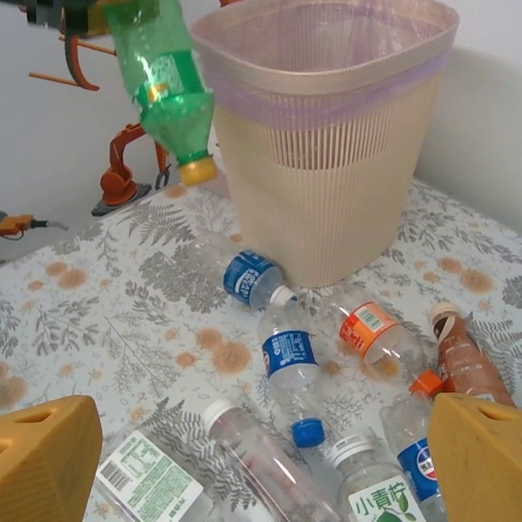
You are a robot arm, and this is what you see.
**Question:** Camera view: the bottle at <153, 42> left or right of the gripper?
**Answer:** From what I can see, left.

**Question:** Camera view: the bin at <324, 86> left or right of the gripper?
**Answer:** From what I can see, right.

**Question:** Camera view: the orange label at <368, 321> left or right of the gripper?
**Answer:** From what I can see, right.

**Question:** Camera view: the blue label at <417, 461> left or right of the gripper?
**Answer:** From what I can see, right.

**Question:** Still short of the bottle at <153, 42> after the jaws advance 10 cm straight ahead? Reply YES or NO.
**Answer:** YES

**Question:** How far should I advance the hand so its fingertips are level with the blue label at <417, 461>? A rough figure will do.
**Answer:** About 0.19 m.

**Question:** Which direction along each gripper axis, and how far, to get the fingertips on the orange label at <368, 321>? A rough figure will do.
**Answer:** Move 0.11 m right, 0.19 m down and 0.32 m forward.

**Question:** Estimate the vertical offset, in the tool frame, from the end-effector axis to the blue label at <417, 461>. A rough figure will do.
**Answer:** The up/down offset of the blue label at <417, 461> from the tool axis, in the gripper's own frame, is 0.25 m down.

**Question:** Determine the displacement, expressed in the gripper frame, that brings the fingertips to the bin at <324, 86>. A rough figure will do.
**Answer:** The fingertips will meet the bin at <324, 86> after a gripper-frame move of 0.05 m right, 0.04 m up and 0.32 m forward.

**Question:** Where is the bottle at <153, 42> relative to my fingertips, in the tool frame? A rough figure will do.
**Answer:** Measured from the fingertips in the gripper's own frame, the bottle at <153, 42> lies 0.08 m left, 0.08 m up and 0.27 m forward.

